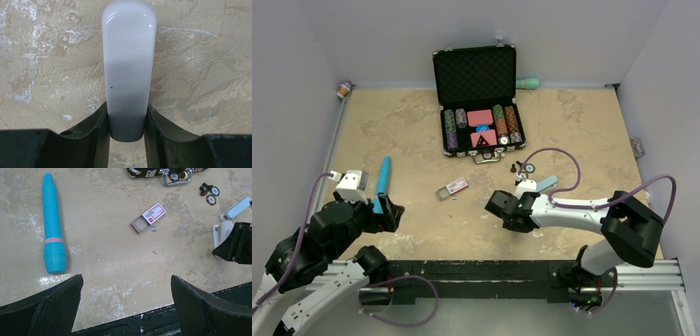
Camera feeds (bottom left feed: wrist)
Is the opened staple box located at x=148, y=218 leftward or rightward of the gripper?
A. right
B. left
A
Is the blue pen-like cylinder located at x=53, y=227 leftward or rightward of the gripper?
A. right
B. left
B
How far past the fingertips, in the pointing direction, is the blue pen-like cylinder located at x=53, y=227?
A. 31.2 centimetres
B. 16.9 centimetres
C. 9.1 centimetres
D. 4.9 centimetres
B
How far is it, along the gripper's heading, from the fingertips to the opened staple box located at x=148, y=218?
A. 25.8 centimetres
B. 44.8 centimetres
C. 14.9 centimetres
A
